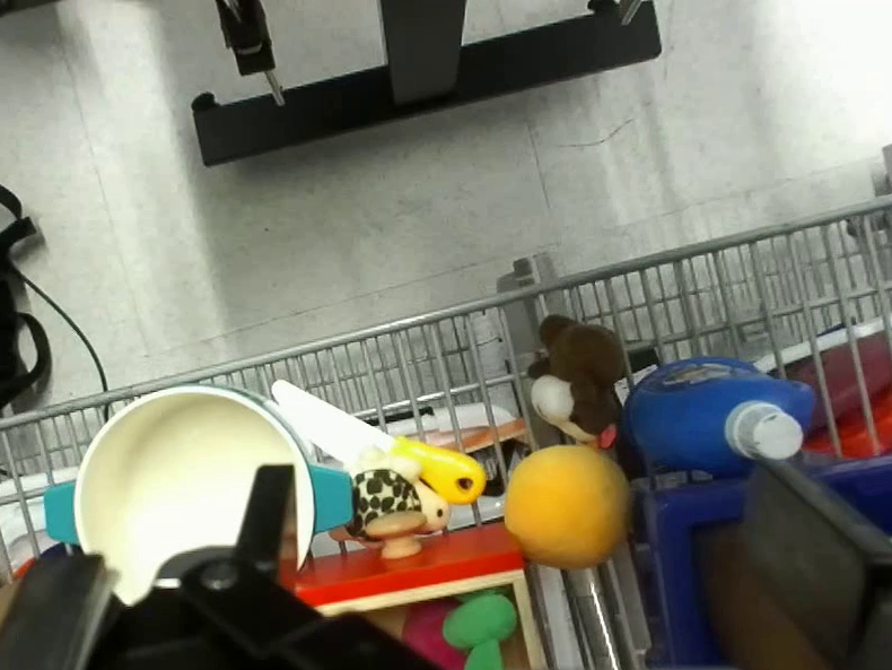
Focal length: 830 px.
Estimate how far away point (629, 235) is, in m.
1.147
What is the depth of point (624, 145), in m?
1.139
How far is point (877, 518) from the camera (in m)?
0.338
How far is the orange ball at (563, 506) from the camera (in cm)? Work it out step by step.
Physical size ≈ 6.1 cm
Opposite edges: (505, 506), (628, 506)
Size in the image = 628 − 505 = 123 px
Depth = focal length × physical size ÷ size in the image = 830 × 6.1 ÷ 123 = 41.2 cm
